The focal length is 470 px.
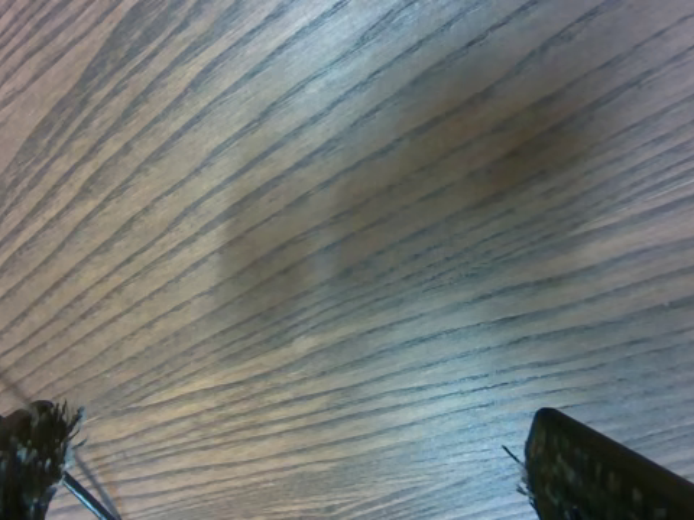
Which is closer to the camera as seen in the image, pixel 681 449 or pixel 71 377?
pixel 681 449

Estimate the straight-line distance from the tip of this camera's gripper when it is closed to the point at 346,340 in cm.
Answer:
6.9

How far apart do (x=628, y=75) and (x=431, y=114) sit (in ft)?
0.156

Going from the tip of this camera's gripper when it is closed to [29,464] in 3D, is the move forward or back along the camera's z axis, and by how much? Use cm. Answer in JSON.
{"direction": "back", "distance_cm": 1.7}

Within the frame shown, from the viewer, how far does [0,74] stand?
0.150 metres

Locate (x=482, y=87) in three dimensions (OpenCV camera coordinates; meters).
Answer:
(0.036, -0.046, 0.128)

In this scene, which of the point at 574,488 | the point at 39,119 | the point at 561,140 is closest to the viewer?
the point at 574,488

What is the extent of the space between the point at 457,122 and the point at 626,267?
2.47 inches

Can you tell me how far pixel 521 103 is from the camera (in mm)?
128

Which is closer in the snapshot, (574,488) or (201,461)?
(574,488)

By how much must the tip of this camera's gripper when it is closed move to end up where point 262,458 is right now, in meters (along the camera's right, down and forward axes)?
(-0.025, 0.047, 0.095)

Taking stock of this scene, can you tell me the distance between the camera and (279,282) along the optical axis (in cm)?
16.0

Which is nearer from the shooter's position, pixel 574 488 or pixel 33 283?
pixel 574 488

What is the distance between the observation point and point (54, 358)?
19.2 cm

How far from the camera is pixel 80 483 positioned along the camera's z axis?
21.9cm

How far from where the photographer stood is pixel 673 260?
0.446 ft

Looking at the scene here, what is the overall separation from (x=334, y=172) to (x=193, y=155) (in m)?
0.047

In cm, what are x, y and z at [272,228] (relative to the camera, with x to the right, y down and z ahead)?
(-2.5, -1.0, 15.3)

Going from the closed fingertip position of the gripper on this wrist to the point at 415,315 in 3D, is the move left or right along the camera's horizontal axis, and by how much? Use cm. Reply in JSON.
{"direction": "right", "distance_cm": 3.1}

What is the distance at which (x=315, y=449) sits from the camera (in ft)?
0.599

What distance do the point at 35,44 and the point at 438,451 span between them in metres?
0.197

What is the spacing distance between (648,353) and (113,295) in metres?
0.182

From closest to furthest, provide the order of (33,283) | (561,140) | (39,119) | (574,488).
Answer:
(574,488), (561,140), (39,119), (33,283)

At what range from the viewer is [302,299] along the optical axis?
0.526 ft

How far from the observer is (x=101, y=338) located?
18.3 centimetres

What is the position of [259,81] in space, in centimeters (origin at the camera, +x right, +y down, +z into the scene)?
(-2.6, -5.3, 13.7)

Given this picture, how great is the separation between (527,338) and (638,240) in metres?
0.041
